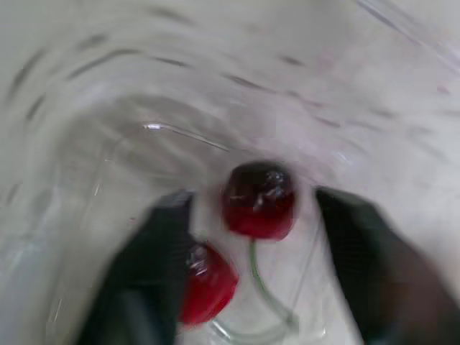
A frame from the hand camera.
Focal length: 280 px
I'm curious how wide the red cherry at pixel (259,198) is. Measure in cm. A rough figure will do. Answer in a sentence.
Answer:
A gripper closing on the red cherry at pixel (259,198) needs an opening of about 3 cm.
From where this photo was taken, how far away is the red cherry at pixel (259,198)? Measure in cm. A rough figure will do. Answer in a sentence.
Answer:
From the look of it, the red cherry at pixel (259,198) is 11 cm from the camera.
